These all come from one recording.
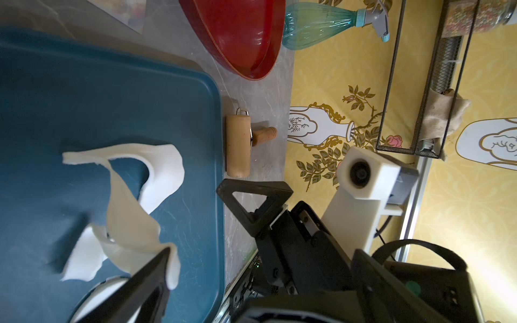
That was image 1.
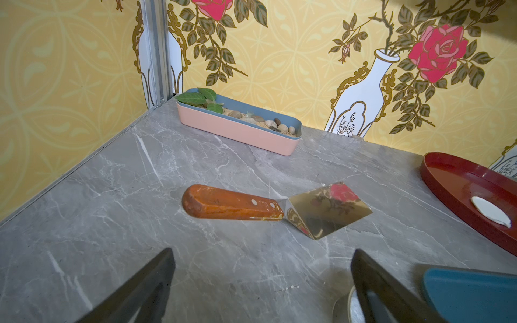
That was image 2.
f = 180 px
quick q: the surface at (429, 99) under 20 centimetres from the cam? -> Nope
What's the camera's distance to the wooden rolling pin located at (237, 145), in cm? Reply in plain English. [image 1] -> The wooden rolling pin located at (237, 145) sits 28.5 centimetres from the camera.
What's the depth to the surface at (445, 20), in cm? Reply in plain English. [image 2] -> The surface at (445, 20) sits 39.2 centimetres from the camera.
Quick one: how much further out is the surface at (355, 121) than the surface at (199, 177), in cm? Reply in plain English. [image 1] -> The depth of the surface at (355, 121) exceeds that of the surface at (199, 177) by 34.7 centimetres.
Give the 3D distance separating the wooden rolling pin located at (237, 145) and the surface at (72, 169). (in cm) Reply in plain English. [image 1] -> The wooden rolling pin located at (237, 145) and the surface at (72, 169) are 18.6 centimetres apart.
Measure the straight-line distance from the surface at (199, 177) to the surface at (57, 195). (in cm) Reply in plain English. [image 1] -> Going straight from the surface at (199, 177) to the surface at (57, 195) covers 13.9 centimetres.
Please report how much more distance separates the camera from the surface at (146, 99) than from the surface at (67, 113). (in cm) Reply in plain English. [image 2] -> The camera's distance to the surface at (146, 99) is greater than its distance to the surface at (67, 113) by 17.9 centimetres.
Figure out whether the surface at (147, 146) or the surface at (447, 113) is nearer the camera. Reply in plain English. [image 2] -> Checking the surface at (447, 113) against the surface at (147, 146), the one with less depth is the surface at (147, 146).
